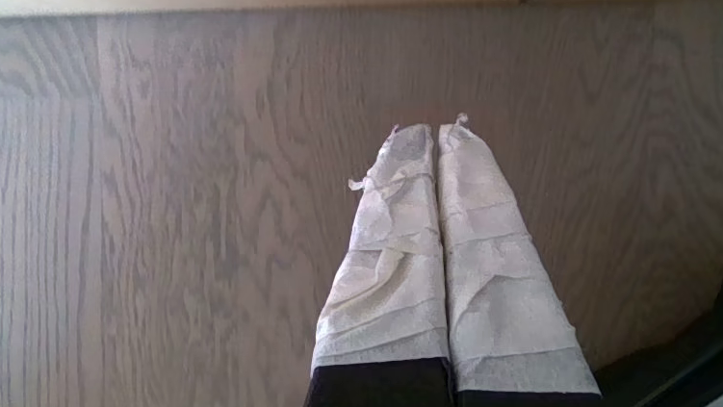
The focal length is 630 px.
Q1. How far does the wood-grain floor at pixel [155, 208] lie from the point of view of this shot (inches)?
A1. Roughly 23.2 inches from the viewpoint.

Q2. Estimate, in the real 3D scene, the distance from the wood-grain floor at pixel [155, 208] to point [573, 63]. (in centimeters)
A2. Just about 40.6 centimeters.

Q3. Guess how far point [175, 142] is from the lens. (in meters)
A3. That's 0.579 meters.

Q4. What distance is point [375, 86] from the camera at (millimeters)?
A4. Looks like 565 millimeters.

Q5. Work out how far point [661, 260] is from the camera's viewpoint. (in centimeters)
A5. Maybe 57.8 centimeters.

